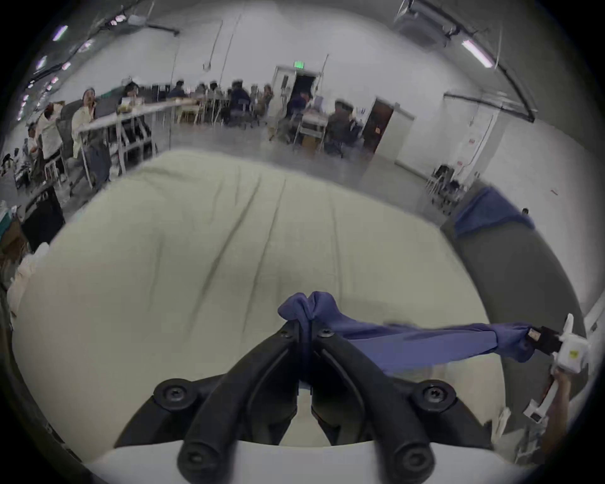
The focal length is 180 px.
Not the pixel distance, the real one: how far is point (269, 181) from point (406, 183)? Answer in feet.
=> 16 feet
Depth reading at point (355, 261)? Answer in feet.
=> 2 feet
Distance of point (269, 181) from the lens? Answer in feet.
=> 3 feet
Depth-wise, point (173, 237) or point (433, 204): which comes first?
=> Point (173, 237)
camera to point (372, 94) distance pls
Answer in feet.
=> 15 feet
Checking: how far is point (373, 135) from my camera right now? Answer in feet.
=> 18 feet
